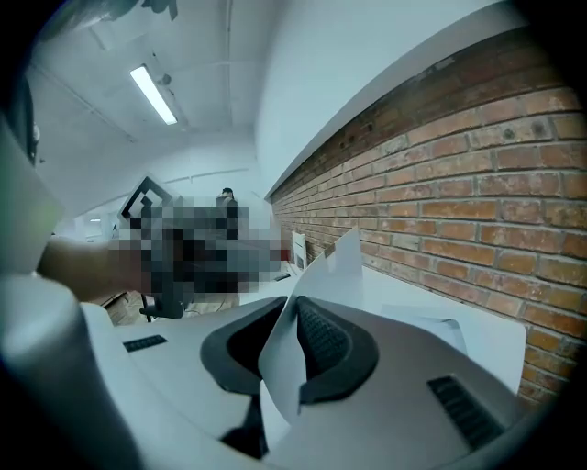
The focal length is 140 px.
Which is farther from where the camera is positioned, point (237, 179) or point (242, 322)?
point (237, 179)

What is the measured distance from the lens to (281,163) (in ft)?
4.015

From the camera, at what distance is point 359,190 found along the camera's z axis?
0.599 m

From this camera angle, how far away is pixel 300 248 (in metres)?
1.323

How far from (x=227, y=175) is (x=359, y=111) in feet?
9.131

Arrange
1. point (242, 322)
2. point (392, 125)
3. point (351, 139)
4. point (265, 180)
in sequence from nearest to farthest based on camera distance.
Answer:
point (242, 322), point (392, 125), point (351, 139), point (265, 180)

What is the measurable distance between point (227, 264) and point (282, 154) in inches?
47.77

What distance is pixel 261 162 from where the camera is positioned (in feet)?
7.235

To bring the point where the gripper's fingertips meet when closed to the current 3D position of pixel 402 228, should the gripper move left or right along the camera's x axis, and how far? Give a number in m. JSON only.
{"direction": "right", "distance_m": 0.409}

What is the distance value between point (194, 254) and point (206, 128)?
3604 millimetres

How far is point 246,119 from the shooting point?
233.3 cm

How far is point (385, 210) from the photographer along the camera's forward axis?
0.488 meters

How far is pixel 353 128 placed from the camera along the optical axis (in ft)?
1.726

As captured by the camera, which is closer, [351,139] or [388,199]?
[388,199]

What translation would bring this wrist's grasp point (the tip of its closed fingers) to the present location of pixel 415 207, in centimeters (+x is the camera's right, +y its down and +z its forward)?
(41.6, -13.6, 25.9)

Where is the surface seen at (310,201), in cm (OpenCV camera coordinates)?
(14.9, -25.0, 111.6)

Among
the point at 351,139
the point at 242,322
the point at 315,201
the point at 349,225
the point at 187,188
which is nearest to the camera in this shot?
the point at 242,322

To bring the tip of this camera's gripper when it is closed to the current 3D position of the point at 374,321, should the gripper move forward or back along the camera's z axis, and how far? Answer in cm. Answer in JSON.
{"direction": "back", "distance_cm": 4.3}

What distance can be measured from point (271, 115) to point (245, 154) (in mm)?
1676

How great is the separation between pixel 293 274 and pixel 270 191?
4.471 feet

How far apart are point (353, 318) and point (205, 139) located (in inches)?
140.68

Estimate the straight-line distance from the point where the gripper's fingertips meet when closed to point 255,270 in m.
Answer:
0.059

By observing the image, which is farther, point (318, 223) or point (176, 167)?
point (176, 167)

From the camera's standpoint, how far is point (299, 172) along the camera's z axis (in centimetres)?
121.4

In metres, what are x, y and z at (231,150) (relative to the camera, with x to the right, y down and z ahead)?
(-1.278, -1.727, 2.542)

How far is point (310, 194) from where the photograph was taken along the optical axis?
1.093 metres

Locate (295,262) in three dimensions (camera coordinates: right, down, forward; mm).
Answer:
(41, 364, 1601)
